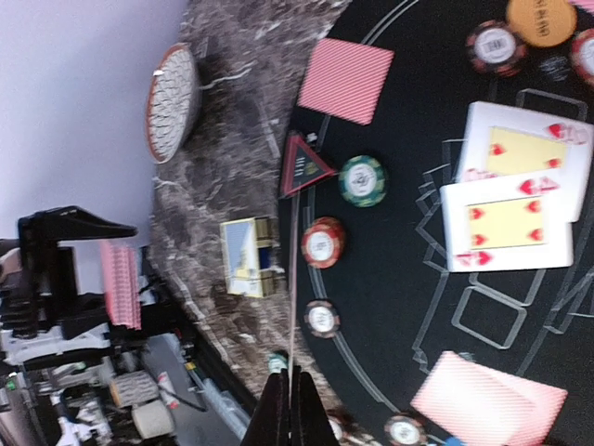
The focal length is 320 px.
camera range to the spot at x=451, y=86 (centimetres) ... 19.7
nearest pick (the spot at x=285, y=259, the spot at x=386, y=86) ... spot at x=386, y=86
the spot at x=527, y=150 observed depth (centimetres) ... 16.4
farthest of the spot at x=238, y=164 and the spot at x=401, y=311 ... spot at x=238, y=164
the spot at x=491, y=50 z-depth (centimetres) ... 16.2
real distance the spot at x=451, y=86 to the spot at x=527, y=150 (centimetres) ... 7.3
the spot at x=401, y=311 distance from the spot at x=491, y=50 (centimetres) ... 21.0
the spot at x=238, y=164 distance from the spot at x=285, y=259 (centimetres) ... 14.0
